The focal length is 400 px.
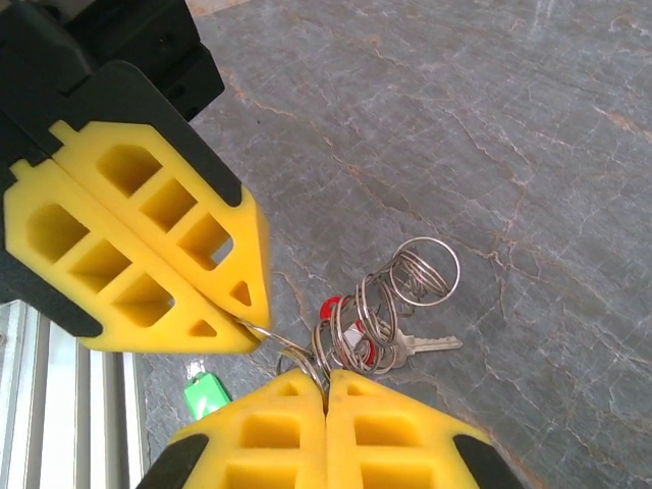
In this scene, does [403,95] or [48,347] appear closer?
[48,347]

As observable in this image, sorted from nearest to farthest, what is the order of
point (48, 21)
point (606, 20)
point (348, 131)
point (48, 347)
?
point (48, 21), point (48, 347), point (348, 131), point (606, 20)

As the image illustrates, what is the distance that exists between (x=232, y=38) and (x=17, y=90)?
0.431m

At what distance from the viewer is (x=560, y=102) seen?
0.328 metres

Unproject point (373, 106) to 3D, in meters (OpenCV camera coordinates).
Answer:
(0.039, -0.122, 0.359)

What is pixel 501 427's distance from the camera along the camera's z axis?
0.683 feet

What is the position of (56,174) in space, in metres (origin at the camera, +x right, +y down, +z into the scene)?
(-0.059, -0.014, 0.085)

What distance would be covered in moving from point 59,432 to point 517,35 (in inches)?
19.39

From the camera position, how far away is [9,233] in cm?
8.4

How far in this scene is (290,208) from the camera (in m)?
0.309

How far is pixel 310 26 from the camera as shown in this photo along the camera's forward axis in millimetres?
448

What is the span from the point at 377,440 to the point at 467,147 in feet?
0.941

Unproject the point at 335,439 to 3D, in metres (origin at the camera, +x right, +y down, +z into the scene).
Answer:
(0.001, 0.031, 0.062)

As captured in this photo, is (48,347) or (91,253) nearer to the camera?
(91,253)

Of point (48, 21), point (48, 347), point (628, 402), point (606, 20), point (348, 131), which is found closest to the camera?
point (48, 21)

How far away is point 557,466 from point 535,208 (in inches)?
6.30

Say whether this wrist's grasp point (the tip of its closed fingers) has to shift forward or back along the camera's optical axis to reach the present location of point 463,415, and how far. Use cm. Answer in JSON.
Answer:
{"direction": "forward", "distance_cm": 12.0}

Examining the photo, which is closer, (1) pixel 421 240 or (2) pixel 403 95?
(1) pixel 421 240

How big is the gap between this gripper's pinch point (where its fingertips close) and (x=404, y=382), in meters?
0.148

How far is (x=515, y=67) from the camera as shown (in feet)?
1.181

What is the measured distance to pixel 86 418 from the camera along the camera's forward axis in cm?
24.4

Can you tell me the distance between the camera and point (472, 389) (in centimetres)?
22.0

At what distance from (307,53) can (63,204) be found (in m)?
0.386

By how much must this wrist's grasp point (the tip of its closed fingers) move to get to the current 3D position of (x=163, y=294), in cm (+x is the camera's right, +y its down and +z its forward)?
(-4.4, -2.1, 1.2)

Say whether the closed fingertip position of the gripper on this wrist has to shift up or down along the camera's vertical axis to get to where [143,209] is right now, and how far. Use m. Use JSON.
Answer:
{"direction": "up", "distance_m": 0.042}

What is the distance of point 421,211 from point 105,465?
0.255m

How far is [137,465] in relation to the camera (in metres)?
0.225
